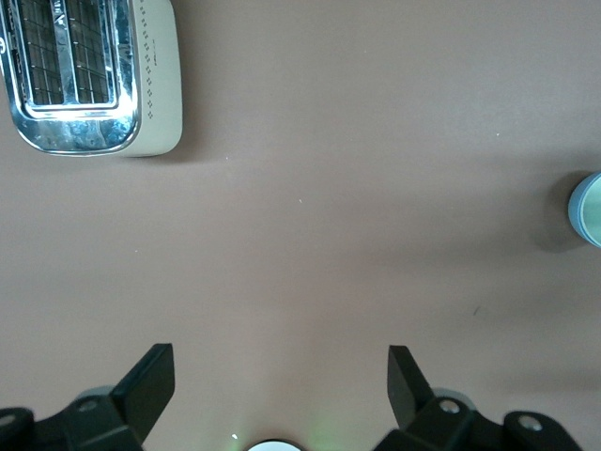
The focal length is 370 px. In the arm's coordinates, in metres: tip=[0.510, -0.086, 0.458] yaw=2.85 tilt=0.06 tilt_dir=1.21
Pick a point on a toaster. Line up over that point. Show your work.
Toaster: pixel (90, 66)
Where the gripper would land: (298, 225)
Error right in the image ≈ -0.239 m
Error up in the image ≈ 0.218 m
Image right, in the arm's axes = (cos(yaw), sin(yaw)) = (cos(2.85), sin(2.85)) = (-0.958, 0.287)
Image up, in the arm's axes = (-sin(yaw), cos(yaw)) = (-0.287, -0.958)
Move = error right × image right + error up × image up = -0.239 × (-0.958, 0.287) + 0.218 × (-0.287, -0.958) = (0.166, -0.277) m
New position = tip + move = (0.510, -0.086) + (0.166, -0.277) = (0.676, -0.363) m
Length of the move = √(0.166² + (-0.277)²) = 0.323 m
Lined up before the move (within 0.02 m)? 0.323 ≥ 0.02, so no
